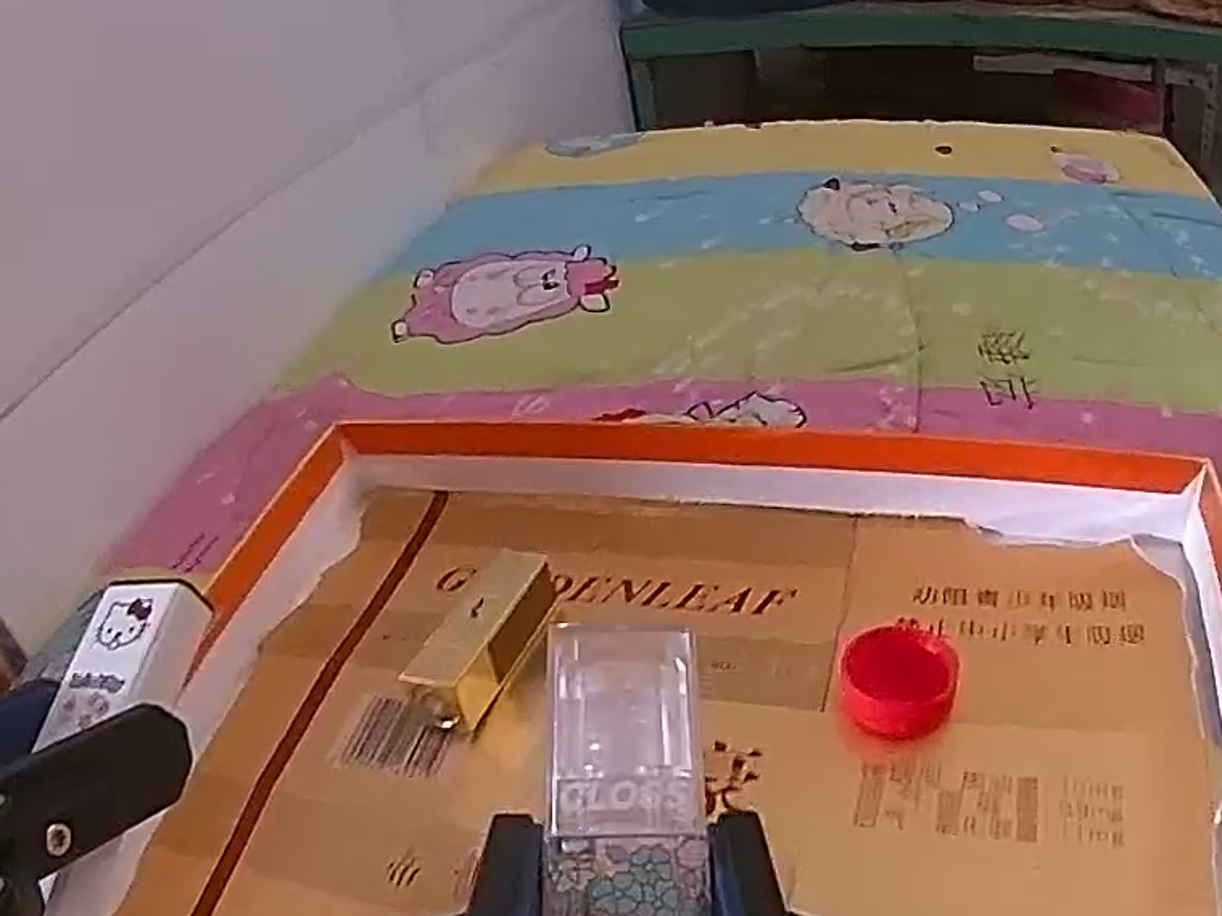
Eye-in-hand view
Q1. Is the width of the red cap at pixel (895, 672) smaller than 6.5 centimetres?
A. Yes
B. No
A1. A

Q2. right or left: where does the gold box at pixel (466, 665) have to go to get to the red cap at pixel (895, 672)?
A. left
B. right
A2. B

